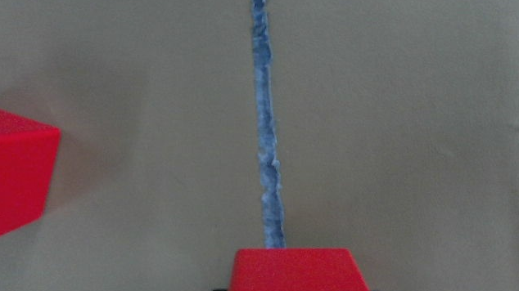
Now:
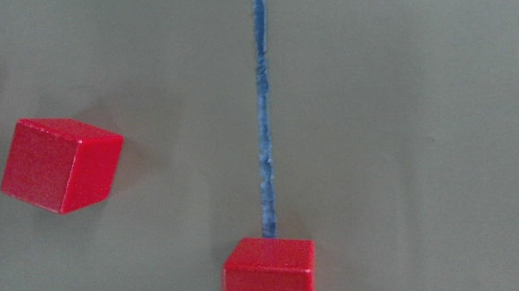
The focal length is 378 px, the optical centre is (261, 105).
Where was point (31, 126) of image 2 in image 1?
out of view
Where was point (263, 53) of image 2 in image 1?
[261, 5]
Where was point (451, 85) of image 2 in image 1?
out of view
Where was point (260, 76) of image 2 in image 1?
[258, 39]
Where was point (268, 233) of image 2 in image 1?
hidden
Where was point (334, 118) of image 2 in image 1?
[369, 100]
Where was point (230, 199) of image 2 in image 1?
[218, 218]
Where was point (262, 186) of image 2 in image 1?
[264, 199]
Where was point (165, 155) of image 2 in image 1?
[122, 157]
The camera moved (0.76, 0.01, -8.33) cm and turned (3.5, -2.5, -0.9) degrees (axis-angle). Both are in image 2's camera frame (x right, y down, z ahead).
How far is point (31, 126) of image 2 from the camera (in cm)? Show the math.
In image 1: out of view, so can't triangulate
Depth by eye ≈ 23.6 cm
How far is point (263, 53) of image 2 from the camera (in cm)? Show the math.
In image 1: (261, 5)
Lens distortion: small
Without the rotation = (261, 5) rotated by (-3.5, 2.5, 0.9) degrees = (279, 29)
Disparity in y = 29 - 53 = -24 px
Pixels from centre = 29 - 105 = -76 px
Depth = (focal length * move down - pixels from centre * move ahead) / disparity = (378 * 0.01 - (-76) * (-8.33)) / (-24) = (3.78 - 633.08) / (-24) = -629.3 / (-24) = 26.2 cm
